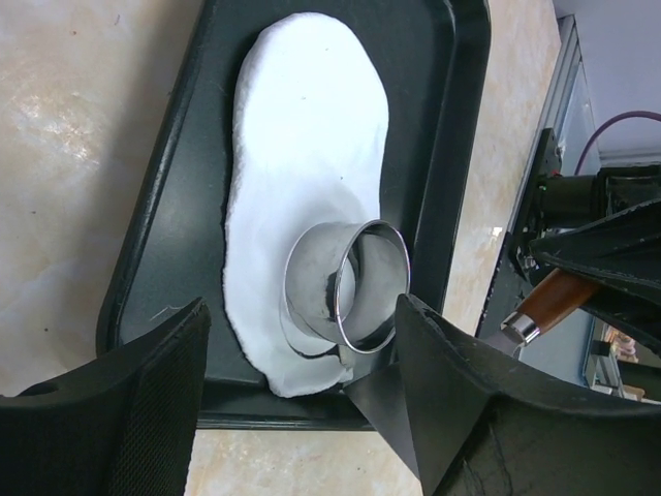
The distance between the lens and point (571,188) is 0.513 m.
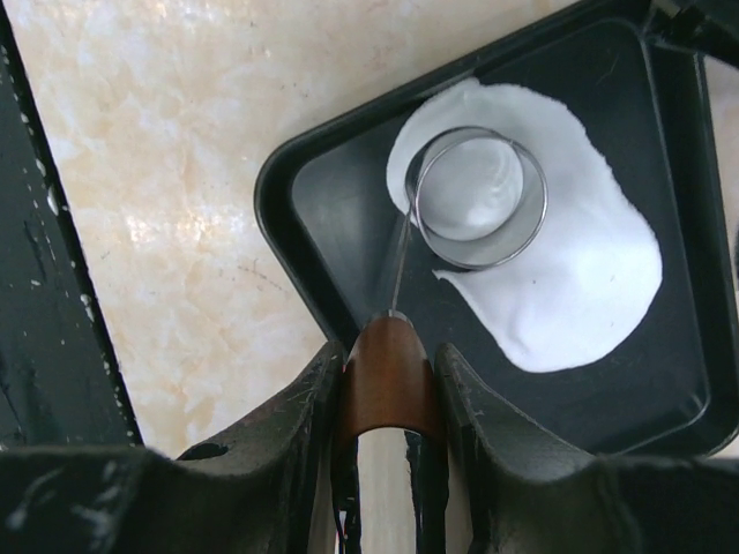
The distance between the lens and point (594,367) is 0.347 m.
